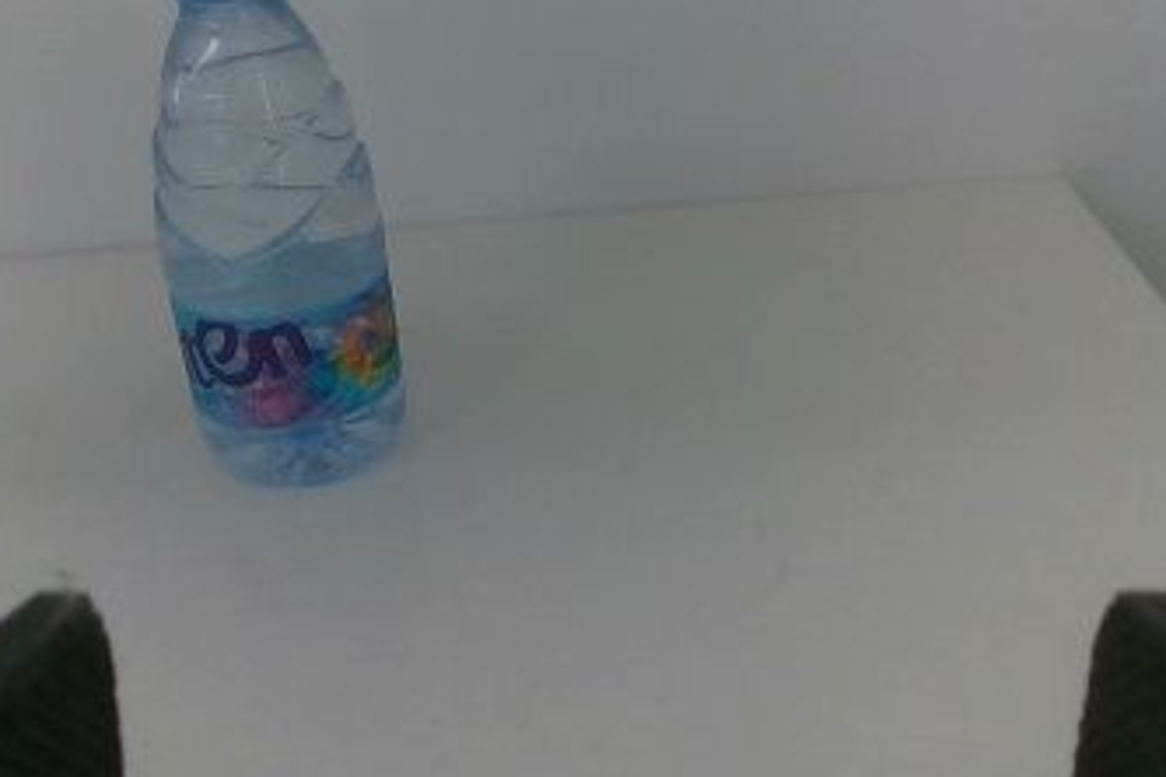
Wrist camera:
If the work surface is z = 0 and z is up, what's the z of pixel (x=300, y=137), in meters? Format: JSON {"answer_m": 0.108}
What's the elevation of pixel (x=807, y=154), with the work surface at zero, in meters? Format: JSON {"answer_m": 0.020}
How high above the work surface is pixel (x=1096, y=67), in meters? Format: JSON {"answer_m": 0.053}
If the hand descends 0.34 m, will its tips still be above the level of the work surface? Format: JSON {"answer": false}
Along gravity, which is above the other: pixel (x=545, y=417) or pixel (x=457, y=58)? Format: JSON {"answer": "pixel (x=457, y=58)"}
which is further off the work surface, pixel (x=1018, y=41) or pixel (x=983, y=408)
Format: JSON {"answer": "pixel (x=1018, y=41)"}
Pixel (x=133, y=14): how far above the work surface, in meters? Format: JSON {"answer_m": 0.092}
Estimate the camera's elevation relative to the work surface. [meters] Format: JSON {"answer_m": 0.264}
